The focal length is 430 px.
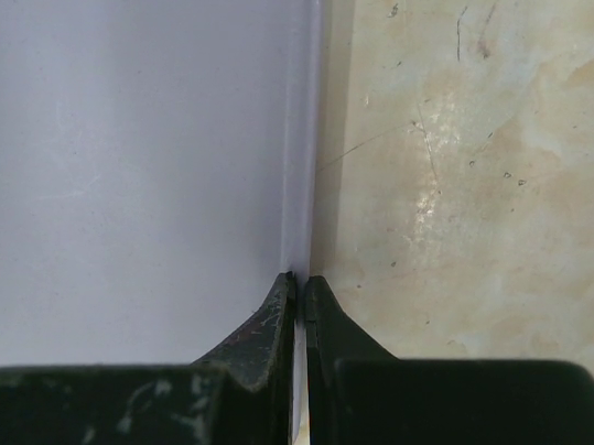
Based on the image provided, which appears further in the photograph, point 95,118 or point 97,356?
point 97,356

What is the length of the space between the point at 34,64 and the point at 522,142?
158 mm

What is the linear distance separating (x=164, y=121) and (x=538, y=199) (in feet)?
0.415

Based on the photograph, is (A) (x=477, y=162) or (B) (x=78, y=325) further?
(B) (x=78, y=325)

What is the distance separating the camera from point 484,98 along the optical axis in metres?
0.134

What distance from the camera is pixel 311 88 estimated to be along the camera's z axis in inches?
5.36

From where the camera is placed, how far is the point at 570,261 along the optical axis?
146 mm

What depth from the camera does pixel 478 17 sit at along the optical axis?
129mm

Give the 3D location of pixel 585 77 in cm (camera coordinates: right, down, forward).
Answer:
(9.1, -4.5, 13.1)

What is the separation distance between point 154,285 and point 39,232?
0.044m

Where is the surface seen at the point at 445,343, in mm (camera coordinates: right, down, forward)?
(55, 45, 157)

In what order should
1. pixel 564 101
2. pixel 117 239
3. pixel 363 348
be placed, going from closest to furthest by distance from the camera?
pixel 363 348
pixel 564 101
pixel 117 239

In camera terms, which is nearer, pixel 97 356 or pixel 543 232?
pixel 543 232

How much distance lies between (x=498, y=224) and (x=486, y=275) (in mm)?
19

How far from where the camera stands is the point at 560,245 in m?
0.145

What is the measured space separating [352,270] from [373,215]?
21 mm

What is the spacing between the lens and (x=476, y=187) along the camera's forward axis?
0.466 feet

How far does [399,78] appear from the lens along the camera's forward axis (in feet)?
0.442

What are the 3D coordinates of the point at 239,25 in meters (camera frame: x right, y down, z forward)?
(-0.017, -0.060, 0.132)

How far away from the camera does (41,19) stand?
136 millimetres

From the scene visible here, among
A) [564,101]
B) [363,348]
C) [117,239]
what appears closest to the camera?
[363,348]

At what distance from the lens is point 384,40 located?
132 millimetres

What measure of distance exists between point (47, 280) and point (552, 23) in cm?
19.0
